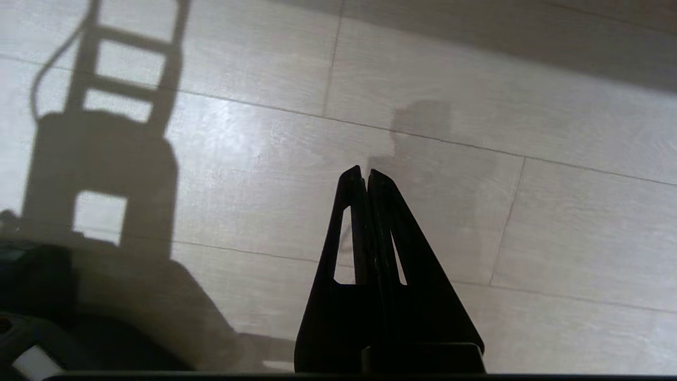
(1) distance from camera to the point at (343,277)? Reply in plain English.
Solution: 485 mm, roughly.
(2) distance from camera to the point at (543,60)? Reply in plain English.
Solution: 442 mm, roughly.
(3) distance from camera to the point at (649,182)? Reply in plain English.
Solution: 483 mm, roughly.
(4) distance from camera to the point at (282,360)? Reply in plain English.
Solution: 499 mm, roughly.
